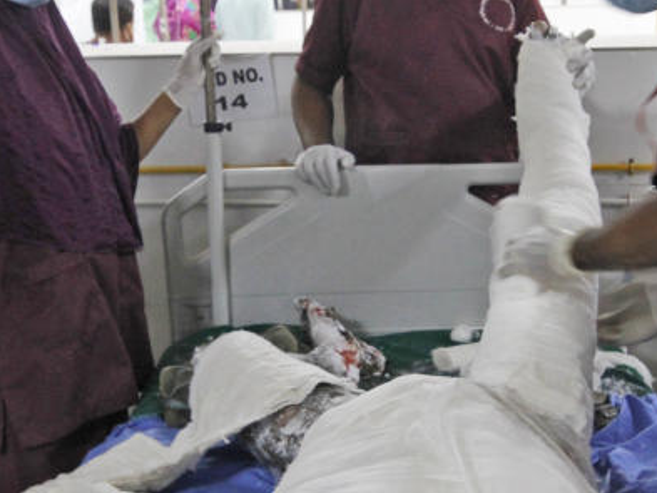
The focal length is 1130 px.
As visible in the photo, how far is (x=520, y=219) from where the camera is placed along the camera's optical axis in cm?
199

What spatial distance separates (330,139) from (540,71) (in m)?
0.80

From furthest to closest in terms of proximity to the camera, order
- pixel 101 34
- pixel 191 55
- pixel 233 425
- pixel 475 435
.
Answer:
pixel 101 34
pixel 191 55
pixel 233 425
pixel 475 435

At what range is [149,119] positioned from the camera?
2710 millimetres

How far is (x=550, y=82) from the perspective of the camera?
7.48ft

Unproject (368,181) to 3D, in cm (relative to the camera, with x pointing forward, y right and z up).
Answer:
(282, 10, 16)

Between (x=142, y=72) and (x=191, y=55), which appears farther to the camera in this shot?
(x=142, y=72)

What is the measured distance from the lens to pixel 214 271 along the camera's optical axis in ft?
9.33

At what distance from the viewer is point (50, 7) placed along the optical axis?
2.47 m

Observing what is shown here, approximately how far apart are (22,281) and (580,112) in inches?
45.9

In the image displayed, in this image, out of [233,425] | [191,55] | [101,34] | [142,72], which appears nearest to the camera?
[233,425]

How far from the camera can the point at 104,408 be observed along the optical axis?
2.41 m

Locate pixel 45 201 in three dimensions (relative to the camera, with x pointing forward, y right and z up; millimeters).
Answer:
(2263, -552, 86)

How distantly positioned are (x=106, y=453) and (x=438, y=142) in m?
1.24

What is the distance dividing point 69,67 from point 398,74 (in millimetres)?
817

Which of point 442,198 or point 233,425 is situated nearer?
point 233,425

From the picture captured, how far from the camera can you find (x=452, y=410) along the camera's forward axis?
5.29 feet

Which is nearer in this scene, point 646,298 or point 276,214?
point 646,298

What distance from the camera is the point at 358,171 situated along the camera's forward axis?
2802mm

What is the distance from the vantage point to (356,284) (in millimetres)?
2904

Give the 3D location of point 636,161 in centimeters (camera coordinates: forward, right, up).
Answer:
(323, 89, 25)

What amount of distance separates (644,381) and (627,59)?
118 cm

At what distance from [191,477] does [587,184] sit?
93 cm
